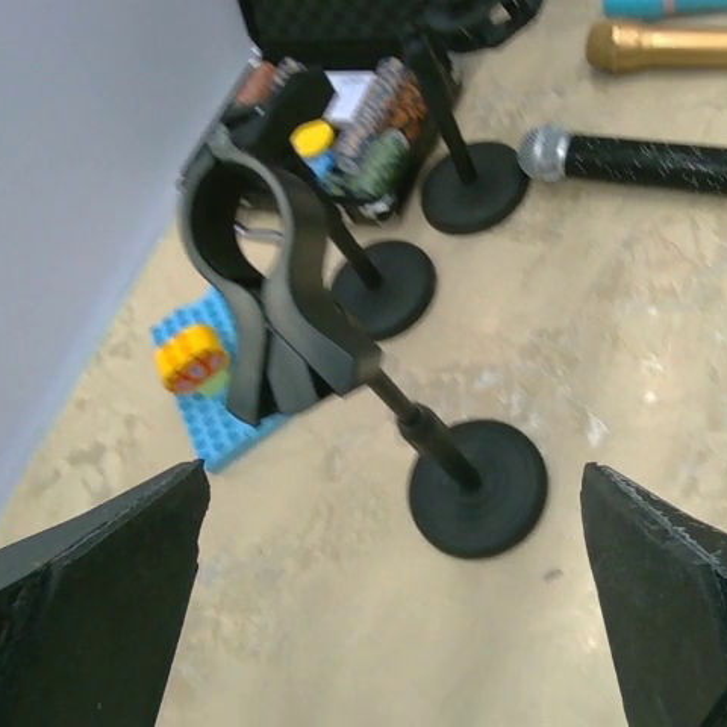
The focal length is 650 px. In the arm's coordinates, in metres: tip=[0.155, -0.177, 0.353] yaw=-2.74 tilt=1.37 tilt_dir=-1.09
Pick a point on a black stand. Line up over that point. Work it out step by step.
Black stand: pixel (477, 477)
Spot straight below the gripper: (593, 644)
Offset right in the picture ≈ -0.068 m
Offset up in the picture ≈ 0.117 m
Picture right, in the arm's axes = (cos(yaw), sin(yaw)) = (cos(-2.74), sin(-2.74)) = (-0.920, -0.391)
Picture up, in the arm's axes = (-sin(yaw), cos(yaw)) = (0.391, -0.920)
Move = offset right × picture right + offset up × picture up = -0.068 × (-0.920, -0.391) + 0.117 × (0.391, -0.920) = (0.108, -0.081) m
Target = tip + move = (0.155, -0.177) + (0.108, -0.081) = (0.263, -0.258) m
Length of the move = √(0.108² + (-0.081)²) = 0.135 m
Lined up before the move (within 0.02 m)? 0.135 ≥ 0.02, so no
